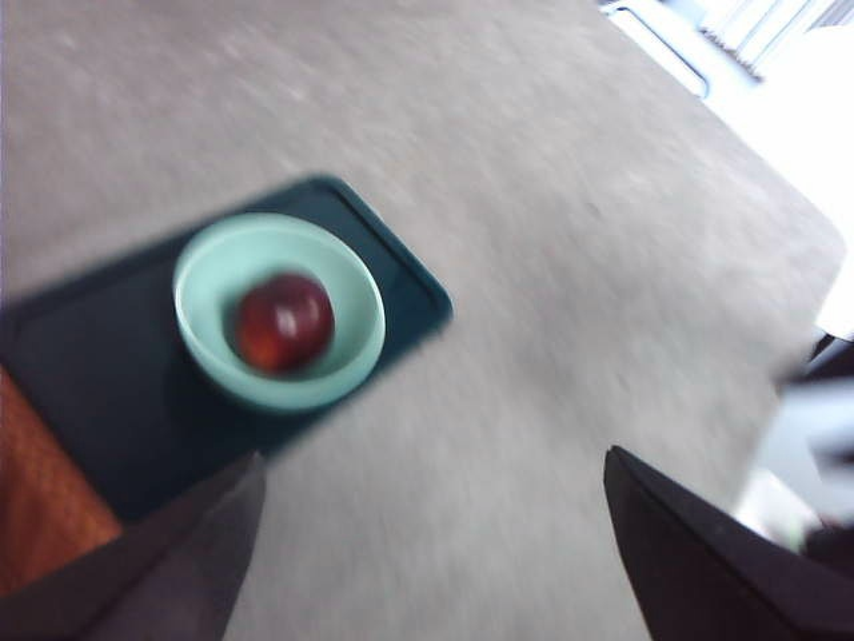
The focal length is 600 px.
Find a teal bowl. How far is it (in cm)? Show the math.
Pixel: (244, 247)
Endpoints: (191, 353), (364, 267)
Span in pixels = √((364 - 191)² + (353 - 267)²) = 193 px
Real span ≈ 12.2 cm
Distance from the camera = focal length × real span / span in pixels = 600 × 12.2 / 193 = 37.9 cm
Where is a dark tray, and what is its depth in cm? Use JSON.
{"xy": [94, 350], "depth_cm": 36.1}
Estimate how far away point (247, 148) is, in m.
0.491
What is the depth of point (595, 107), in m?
0.736
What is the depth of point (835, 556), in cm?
45.6
